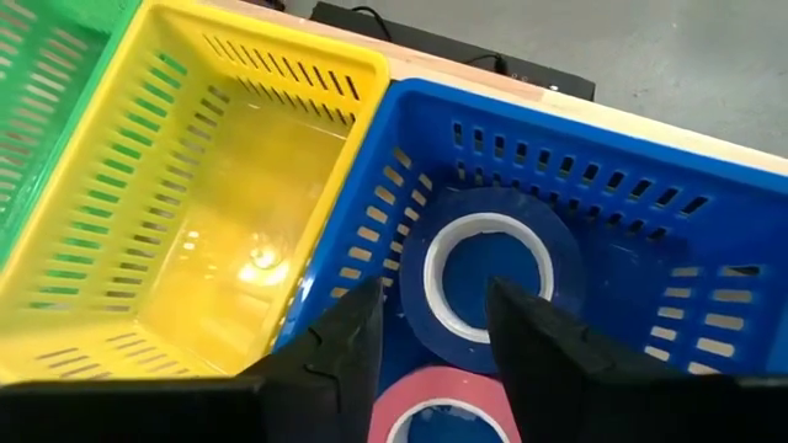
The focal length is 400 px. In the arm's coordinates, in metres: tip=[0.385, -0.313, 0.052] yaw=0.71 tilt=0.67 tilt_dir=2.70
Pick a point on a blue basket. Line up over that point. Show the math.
Blue basket: pixel (674, 214)
Going straight down, the gripper lands at: (467, 298)
Gap right in the image ≈ 0.067 m
Gap up in the image ≈ 0.023 m
Image right, in the arm's axes = (cos(yaw), sin(yaw)) = (cos(0.71), sin(0.71)) = (0.758, 0.652)
Image up, in the arm's axes = (-sin(yaw), cos(yaw)) = (-0.652, 0.758)
Move = gap right × image right + gap up × image up = 0.067 × (0.758, 0.652) + 0.023 × (-0.652, 0.758) = (0.036, 0.061) m
Target = tip + move = (0.385, -0.313) + (0.036, 0.061) = (0.421, -0.252) m
Distance to move = √(0.036² + 0.061²) = 0.071 m
Lined up before moving (within 0.02 m)? 0.071 ≥ 0.02, so no
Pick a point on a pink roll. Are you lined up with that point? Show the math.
Pink roll: pixel (438, 387)
Going straight down, the gripper lands at: (467, 298)
Gap right in the image ≈ -0.006 m
Gap up in the image ≈ -0.029 m
Image right, in the arm's axes = (cos(yaw), sin(yaw)) = (cos(0.71), sin(0.71)) = (0.758, 0.652)
Image up, in the arm's axes = (-sin(yaw), cos(yaw)) = (-0.652, 0.758)
Move = gap right × image right + gap up × image up = -0.006 × (0.758, 0.652) + (-0.029) × (-0.652, 0.758) = (0.014, -0.026) m
Target = tip + move = (0.385, -0.313) + (0.014, -0.026) = (0.399, -0.339) m
Distance to move = √(0.014² + (-0.026)²) = 0.030 m
Lined up (within 0.02 m)? 0.030 ≥ 0.02, so no
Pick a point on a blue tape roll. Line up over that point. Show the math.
Blue tape roll: pixel (445, 246)
Going straight down, the gripper lands at: (467, 298)
Gap right in the image ≈ -0.006 m
Gap up in the image ≈ 0.020 m
Image right, in the arm's axes = (cos(yaw), sin(yaw)) = (cos(0.71), sin(0.71)) = (0.758, 0.652)
Image up, in the arm's axes = (-sin(yaw), cos(yaw)) = (-0.652, 0.758)
Move = gap right × image right + gap up × image up = -0.006 × (0.758, 0.652) + 0.020 × (-0.652, 0.758) = (-0.018, 0.011) m
Target = tip + move = (0.385, -0.313) + (-0.018, 0.011) = (0.367, -0.302) m
Distance to move = √((-0.018)² + 0.011²) = 0.021 m
Lined up before moving (within 0.02 m)? 0.021 ≥ 0.02, so no
